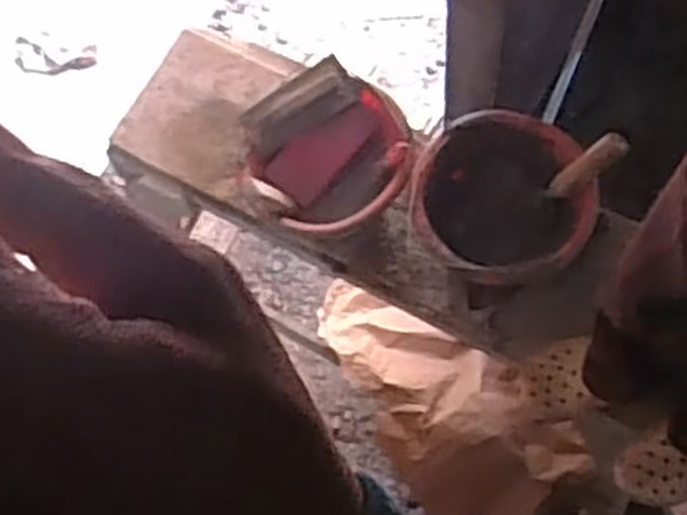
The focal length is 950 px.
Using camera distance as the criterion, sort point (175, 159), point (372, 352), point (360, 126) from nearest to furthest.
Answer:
point (360, 126) < point (175, 159) < point (372, 352)

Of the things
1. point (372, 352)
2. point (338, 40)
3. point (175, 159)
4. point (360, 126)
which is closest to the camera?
point (360, 126)

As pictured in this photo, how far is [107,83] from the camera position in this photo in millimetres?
2493

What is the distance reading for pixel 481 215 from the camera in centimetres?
128.9

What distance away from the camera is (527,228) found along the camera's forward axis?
4.249 ft

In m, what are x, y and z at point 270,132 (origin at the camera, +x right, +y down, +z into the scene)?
(-0.094, -0.162, 1.229)

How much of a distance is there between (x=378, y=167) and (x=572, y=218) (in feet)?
0.902

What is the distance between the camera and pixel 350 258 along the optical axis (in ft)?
4.450

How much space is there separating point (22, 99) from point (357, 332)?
4.149 feet

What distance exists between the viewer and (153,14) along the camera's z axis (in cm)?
258.8

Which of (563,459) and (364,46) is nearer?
(563,459)

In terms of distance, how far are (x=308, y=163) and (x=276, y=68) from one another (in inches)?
11.23

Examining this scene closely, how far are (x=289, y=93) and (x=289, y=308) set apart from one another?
1.056m

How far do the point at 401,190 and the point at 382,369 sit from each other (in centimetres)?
42.4

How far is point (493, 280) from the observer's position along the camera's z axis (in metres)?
1.294

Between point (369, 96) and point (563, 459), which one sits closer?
point (369, 96)

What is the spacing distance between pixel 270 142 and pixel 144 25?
1.517 meters

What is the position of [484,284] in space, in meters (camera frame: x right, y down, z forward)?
(0.194, 0.037, 1.298)

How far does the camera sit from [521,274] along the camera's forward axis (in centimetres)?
129.5

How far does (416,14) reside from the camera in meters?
2.455

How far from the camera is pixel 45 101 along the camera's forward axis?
2457 mm

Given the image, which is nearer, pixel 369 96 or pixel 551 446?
pixel 369 96

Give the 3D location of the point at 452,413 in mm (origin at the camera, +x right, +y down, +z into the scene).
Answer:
(177, 254, 1546)
